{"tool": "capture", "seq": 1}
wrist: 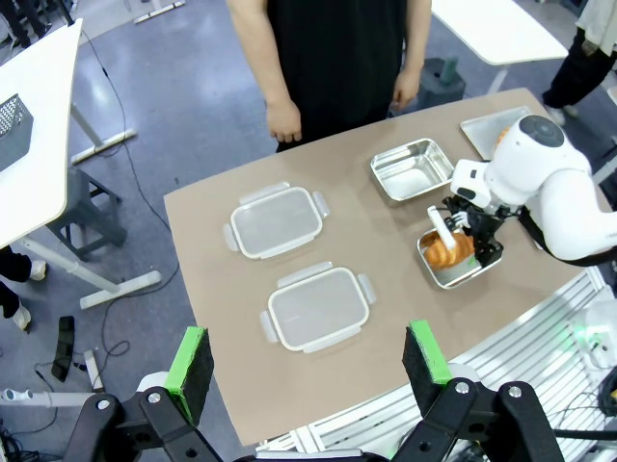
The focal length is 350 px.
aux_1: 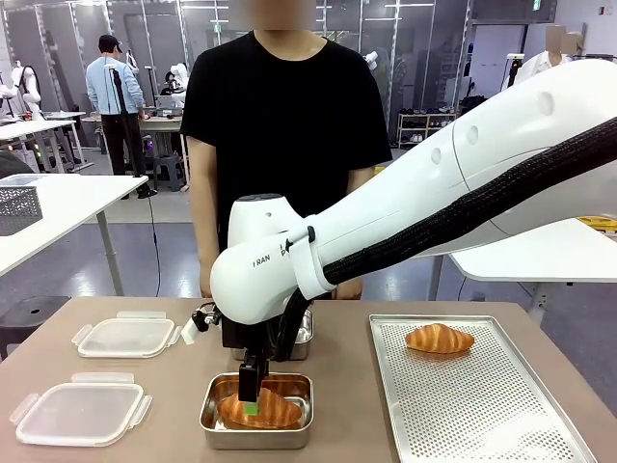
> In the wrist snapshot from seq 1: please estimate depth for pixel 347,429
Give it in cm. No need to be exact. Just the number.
72
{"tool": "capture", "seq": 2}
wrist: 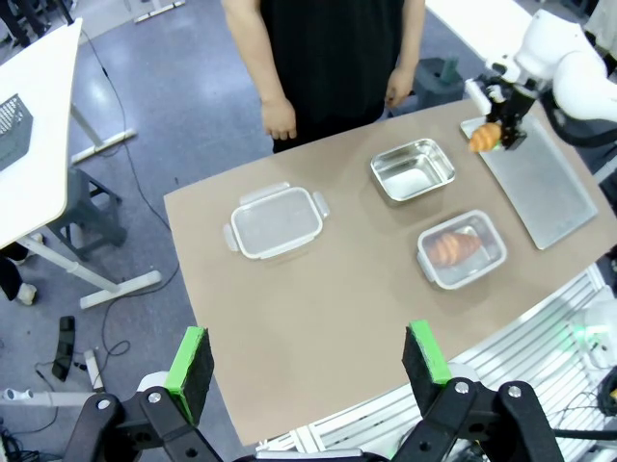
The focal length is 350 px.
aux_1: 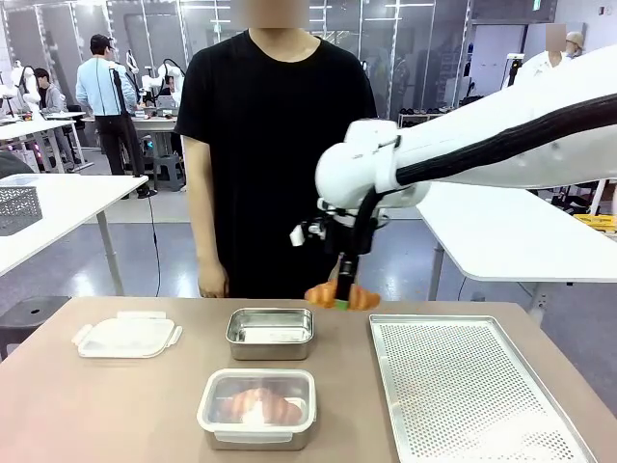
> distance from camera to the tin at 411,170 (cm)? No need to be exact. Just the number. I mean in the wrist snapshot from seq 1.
83
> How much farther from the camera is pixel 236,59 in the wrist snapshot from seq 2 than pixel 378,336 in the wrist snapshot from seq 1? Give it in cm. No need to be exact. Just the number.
154
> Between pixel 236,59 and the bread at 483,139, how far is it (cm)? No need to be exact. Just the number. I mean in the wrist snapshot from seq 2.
208
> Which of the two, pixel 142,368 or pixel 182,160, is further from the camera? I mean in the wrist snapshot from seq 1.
pixel 182,160
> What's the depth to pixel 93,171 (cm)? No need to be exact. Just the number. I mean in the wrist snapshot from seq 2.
190
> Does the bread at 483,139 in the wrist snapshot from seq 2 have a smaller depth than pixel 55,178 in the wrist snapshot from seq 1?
yes
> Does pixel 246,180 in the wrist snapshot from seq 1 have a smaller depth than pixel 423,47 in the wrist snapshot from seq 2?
yes
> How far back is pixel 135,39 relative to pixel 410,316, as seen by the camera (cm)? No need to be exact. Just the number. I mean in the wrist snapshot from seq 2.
169
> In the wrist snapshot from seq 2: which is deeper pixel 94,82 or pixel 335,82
pixel 94,82
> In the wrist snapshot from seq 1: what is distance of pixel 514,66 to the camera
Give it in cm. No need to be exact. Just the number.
228
